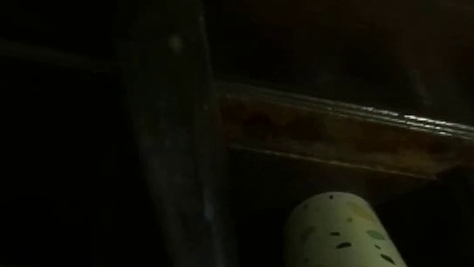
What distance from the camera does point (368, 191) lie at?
0.392m

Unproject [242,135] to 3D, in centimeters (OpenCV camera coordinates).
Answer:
(0.3, 0.2, 36.5)

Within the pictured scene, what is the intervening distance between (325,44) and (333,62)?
0.012 metres

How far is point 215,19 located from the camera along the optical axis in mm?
331

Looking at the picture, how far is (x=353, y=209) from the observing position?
0.377m

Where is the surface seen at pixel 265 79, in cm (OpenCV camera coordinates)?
(1.6, -2.9, 35.2)

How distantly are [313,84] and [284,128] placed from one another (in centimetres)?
3.0

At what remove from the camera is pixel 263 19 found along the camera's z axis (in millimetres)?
332

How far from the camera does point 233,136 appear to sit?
0.364 metres

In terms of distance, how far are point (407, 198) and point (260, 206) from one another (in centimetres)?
9.2

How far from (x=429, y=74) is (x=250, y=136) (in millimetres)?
105

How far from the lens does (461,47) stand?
0.351 metres

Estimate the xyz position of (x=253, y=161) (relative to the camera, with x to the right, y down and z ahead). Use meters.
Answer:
(0.009, 0.017, 0.372)

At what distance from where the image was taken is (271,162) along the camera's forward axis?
37.3 centimetres

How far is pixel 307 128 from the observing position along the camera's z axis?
36.8 centimetres

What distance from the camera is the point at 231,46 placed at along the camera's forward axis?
0.339 metres

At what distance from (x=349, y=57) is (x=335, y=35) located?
0.62 inches

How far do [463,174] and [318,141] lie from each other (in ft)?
0.301
